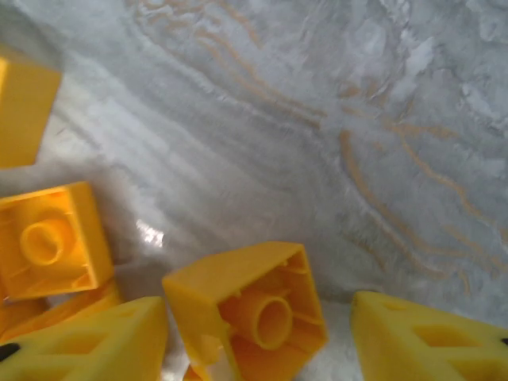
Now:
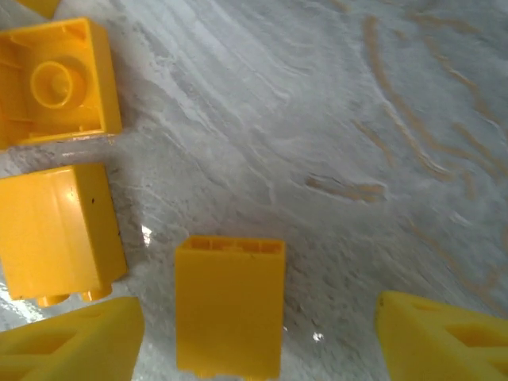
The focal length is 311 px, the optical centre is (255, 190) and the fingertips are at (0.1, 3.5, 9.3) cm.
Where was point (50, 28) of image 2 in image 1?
[34, 196]
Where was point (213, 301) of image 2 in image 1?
out of view
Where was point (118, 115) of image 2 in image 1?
[108, 255]
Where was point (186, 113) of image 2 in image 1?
[176, 238]
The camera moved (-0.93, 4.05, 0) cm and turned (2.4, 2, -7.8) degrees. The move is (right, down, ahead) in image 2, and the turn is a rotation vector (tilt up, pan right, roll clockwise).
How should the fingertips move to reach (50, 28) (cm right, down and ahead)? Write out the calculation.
Match in image 1: (34, 196)
Lens distortion: small
Corrected for the turn = (34, 196) rotated by (-2.4, -2, 7.8) degrees = (18, 178)
Shift in y = 178 - 28 = 150 px
Pixels from centre = 178 - 190 = -12 px
Depth = (focal length * move down - pixels from centre * move ahead) / shift = (311 * 4.05 - (-12) * 0) / 150 = (1259.55 - 0) / 150 = 1259.55 / 150 = 8.4 cm
Right of the camera = (x - centre x) * depth / focal length = (50 - 255) * 8.4 / 311 = -5.5 cm
Down from the camera = (y - centre y) * depth / focal length = (28 - 190) * 8.4 / 311 = -4.4 cm
Offset = (right, down, depth) - fingertips = (-5.5, -4.4, 8.4) - (0.1, 3.5, 9.3) = (-5.6, -7.9, -0.9) cm
Between the fingers? no
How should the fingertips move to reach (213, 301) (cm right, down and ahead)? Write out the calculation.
Match in image 1: out of view, so can't triangulate
Estimated depth: about 8.9 cm
Right of the camera = (x - centre x) * depth / focal length = (213 - 255) * 8.9 / 311 = -1.2 cm
Down from the camera = (y - centre y) * depth / focal length = (301 - 190) * 8.9 / 311 = 3.2 cm
Offset = (right, down, depth) - fingertips = (-1.2, 3.2, 8.9) - (0.1, 3.5, 9.3) = (-1.3, -0.3, -0.4) cm
Between the fingers? yes
